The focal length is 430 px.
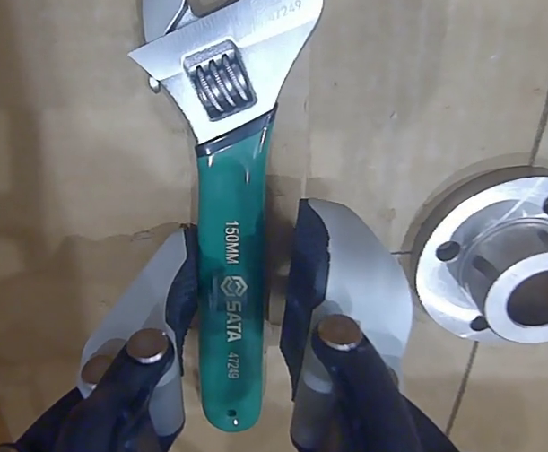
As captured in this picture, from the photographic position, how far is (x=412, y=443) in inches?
2.69

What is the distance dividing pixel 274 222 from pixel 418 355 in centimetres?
6.9

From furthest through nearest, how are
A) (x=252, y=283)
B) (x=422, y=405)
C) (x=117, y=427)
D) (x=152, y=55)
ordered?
(x=422, y=405) > (x=252, y=283) > (x=152, y=55) > (x=117, y=427)

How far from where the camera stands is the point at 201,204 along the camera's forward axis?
11.3 cm

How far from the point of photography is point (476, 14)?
0.322ft

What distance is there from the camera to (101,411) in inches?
2.79

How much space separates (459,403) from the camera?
0.509 feet

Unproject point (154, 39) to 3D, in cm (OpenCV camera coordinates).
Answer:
(-2.7, -4.1, 9.4)

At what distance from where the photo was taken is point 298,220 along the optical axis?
11.5 cm

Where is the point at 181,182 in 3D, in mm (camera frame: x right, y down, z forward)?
(-25, -11, 114)

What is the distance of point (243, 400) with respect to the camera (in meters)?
0.131

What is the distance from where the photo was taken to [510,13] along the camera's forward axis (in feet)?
0.323

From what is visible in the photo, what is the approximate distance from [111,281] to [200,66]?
6.9 cm

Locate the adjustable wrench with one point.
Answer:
(230, 78)

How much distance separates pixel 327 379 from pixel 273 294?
2.06 inches

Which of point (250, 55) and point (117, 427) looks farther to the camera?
point (250, 55)

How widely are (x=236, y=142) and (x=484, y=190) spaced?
0.211 ft

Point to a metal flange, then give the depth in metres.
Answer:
[517, 267], 0.105 metres

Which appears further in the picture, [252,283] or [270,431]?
[270,431]
